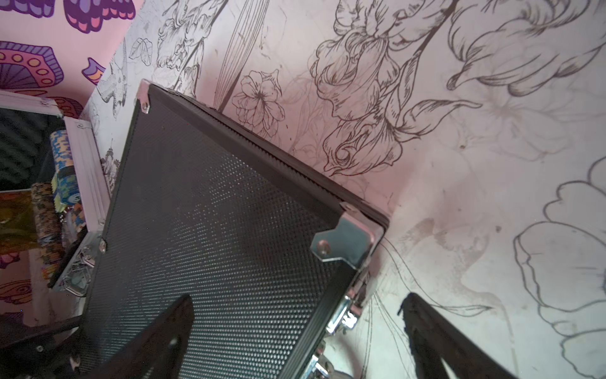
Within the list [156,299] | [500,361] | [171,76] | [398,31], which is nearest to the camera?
[500,361]

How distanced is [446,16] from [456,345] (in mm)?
153

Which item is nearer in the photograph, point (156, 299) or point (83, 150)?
point (156, 299)

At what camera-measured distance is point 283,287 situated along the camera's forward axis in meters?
0.102

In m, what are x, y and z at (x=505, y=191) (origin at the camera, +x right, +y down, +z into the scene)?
(0.107, 0.003, 0.109)

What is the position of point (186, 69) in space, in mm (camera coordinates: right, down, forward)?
(-128, -124, 244)

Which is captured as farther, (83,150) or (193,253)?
(83,150)

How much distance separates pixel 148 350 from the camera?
6.9 cm

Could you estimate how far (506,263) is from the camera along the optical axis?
4.26 inches

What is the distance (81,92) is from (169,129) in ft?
1.429

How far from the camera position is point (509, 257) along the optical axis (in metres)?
0.108

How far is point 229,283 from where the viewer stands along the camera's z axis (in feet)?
0.394

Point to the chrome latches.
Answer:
[344, 315]

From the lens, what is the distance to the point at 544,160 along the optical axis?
10.2 cm

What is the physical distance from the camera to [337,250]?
8.8 cm

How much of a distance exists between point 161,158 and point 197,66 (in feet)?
0.429

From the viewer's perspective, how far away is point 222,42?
21.5 centimetres

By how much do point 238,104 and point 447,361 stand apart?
0.211m
